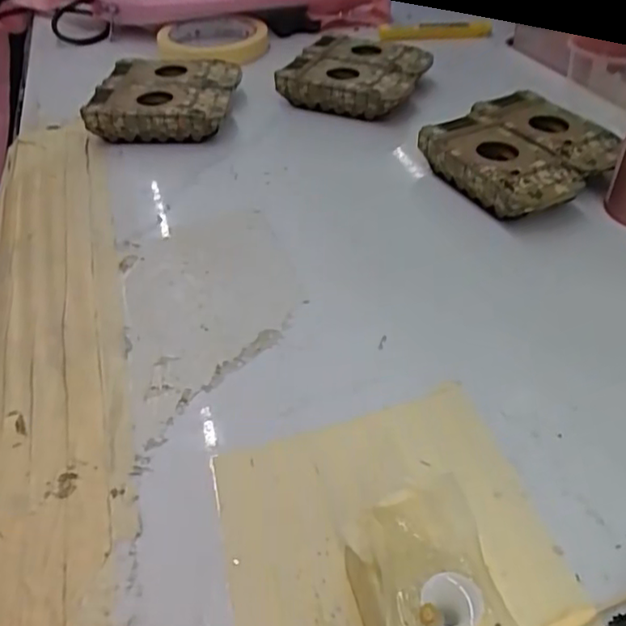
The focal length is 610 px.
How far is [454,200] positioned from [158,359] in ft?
0.67

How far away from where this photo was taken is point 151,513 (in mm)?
220

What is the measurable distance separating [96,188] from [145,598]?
0.870 feet

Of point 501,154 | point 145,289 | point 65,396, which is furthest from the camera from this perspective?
point 501,154

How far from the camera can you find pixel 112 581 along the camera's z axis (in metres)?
0.20

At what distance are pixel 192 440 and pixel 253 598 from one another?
0.07 m

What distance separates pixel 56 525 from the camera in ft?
0.71

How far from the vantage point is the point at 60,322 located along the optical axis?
280mm

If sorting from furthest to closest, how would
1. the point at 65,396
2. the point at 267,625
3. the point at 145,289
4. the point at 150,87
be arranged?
the point at 150,87 > the point at 145,289 > the point at 65,396 > the point at 267,625

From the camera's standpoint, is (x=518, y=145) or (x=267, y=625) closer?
(x=267, y=625)

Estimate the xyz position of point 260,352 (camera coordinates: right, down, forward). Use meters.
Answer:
(-0.024, 0.018, 0.280)

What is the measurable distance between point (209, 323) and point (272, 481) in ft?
0.30

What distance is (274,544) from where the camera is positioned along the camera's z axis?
212 millimetres

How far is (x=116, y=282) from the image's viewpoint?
1.038 feet

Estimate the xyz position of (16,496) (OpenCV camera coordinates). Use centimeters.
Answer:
(-11.0, 6.8, 22.7)

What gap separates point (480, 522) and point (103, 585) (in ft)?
0.42

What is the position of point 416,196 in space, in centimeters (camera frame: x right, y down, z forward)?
(6.7, -7.6, 39.9)

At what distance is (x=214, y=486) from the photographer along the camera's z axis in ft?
0.76

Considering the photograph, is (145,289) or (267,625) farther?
(145,289)

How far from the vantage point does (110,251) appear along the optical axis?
1.107 feet

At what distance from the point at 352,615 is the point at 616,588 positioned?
0.281ft

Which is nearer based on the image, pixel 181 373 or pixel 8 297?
pixel 181 373

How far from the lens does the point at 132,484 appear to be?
229 millimetres
